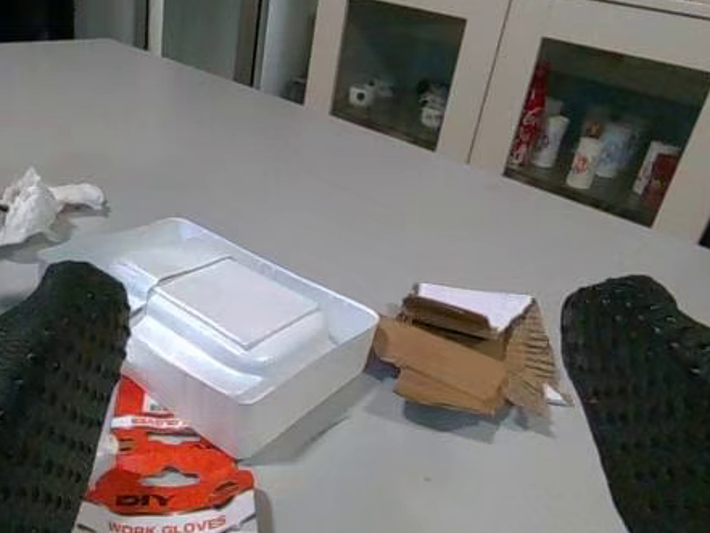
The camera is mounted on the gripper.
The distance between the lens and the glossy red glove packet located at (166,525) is 23 centimetres.
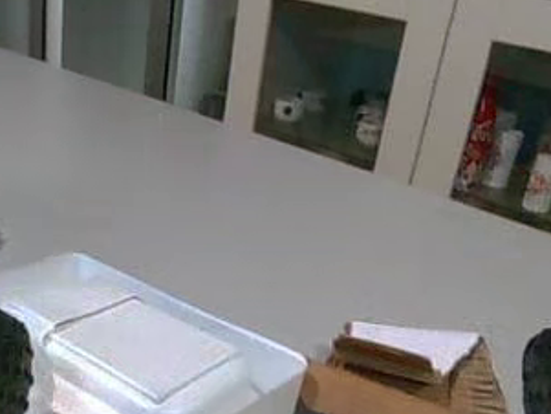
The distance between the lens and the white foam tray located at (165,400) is 27 centimetres.
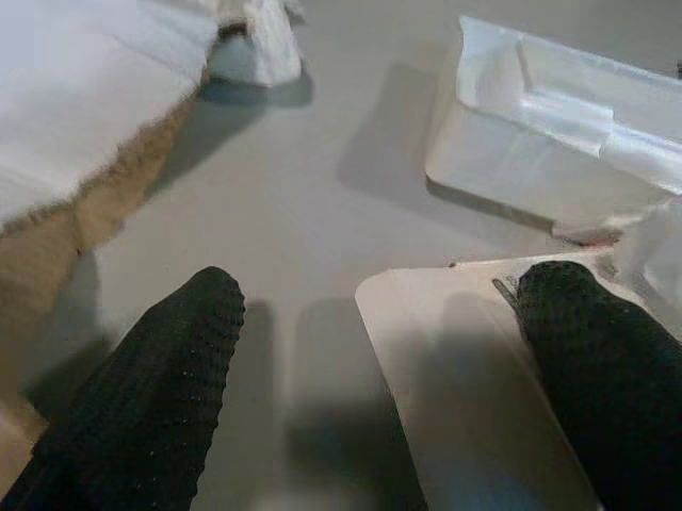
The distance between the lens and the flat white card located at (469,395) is 9 centimetres.
